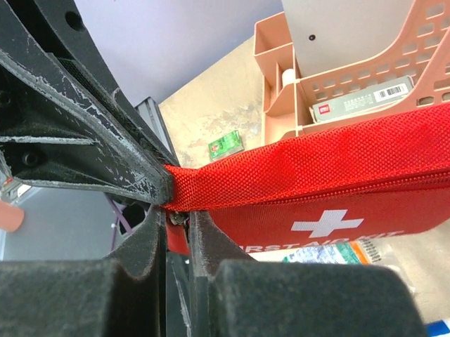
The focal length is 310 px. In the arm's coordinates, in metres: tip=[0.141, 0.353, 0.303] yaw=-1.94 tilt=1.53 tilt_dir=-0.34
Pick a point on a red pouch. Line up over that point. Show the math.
Red pouch: pixel (370, 179)
Going straight down, the gripper lands at: (178, 204)
Error right in the picture ≈ 0.080 m
Error up in the picture ≈ -0.014 m (measured parallel to the ground, though from here the point appears above the landing spot)
Picture right, in the arm's axes = (cos(yaw), sin(yaw)) = (cos(-1.94), sin(-1.94)) = (-0.361, -0.933)
Picture up, in the arm's axes = (-sin(yaw), cos(yaw)) = (0.933, -0.361)
Move = error right * picture right + error up * picture up = 0.080 * (-0.361, -0.933) + (-0.014) * (0.933, -0.361) = (-0.042, -0.070) m
Goal = tip + move = (0.141, 0.353) + (-0.042, -0.070) = (0.099, 0.283) m
Distance to move = sqrt((-0.042)^2 + (-0.070)^2) = 0.082 m
Lined up to begin with (within 0.02 m)? 0.082 >= 0.02, so no
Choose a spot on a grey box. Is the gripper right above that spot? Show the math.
Grey box: pixel (388, 91)
Going straight down, the gripper lands at: (178, 204)
Error right in the picture ≈ 0.156 m
Error up in the picture ≈ 0.218 m
Picture right, in the arm's axes = (cos(yaw), sin(yaw)) = (cos(-1.94), sin(-1.94)) = (-0.361, -0.933)
Picture up, in the arm's axes = (-sin(yaw), cos(yaw)) = (0.933, -0.361)
Move = error right * picture right + error up * picture up = 0.156 * (-0.361, -0.933) + 0.218 * (0.933, -0.361) = (0.147, -0.224) m
Goal = tip + move = (0.141, 0.353) + (0.147, -0.224) = (0.288, 0.129) m
Distance to move = sqrt(0.147^2 + (-0.224)^2) = 0.268 m
Lined up (within 0.02 m)? 0.268 >= 0.02, so no
